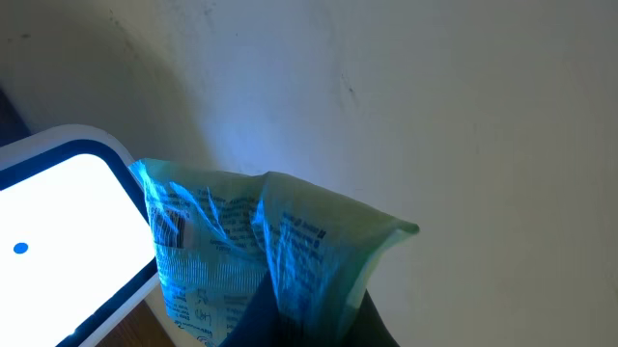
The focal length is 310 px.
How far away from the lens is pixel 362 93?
0.162 metres

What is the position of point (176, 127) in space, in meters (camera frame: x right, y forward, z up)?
(-0.078, 0.188, 0.027)

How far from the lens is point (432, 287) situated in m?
0.197

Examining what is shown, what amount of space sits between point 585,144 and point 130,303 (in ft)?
0.773

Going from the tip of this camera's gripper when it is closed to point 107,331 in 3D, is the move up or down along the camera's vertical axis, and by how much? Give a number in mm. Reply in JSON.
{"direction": "down", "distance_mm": 38}

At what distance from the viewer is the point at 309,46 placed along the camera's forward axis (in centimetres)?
15.9

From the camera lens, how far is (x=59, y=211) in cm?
13.1

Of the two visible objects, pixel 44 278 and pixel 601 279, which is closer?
pixel 44 278

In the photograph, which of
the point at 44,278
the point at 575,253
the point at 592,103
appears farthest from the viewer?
the point at 575,253

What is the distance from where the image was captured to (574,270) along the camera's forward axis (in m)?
0.177

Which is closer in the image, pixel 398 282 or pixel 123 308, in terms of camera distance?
pixel 123 308

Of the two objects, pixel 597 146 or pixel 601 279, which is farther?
pixel 601 279

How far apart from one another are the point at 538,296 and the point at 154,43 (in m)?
0.267

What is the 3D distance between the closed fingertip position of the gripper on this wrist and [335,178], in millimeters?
94

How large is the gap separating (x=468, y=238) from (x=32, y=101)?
11.14 inches

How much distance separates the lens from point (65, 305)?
128 millimetres

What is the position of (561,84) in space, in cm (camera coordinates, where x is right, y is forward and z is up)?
(11.9, 14.5, 4.1)

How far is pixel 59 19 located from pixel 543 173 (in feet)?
0.909

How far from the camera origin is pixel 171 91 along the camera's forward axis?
0.180m

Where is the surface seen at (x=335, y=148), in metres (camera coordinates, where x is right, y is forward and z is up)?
(0.016, 0.176, 0.013)

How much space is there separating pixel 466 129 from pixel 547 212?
0.065 meters

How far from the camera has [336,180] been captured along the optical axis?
0.182 m

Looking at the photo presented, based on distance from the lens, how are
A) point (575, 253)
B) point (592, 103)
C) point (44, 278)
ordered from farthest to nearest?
point (575, 253) → point (592, 103) → point (44, 278)

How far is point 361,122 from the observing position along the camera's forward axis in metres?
0.168

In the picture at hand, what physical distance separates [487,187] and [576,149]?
0.044 m

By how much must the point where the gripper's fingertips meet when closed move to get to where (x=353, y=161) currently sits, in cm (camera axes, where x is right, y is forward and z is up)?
(2.7, 8.2, 4.1)

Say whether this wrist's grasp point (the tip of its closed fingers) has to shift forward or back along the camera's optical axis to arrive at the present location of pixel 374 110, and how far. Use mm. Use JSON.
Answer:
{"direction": "forward", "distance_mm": 70}
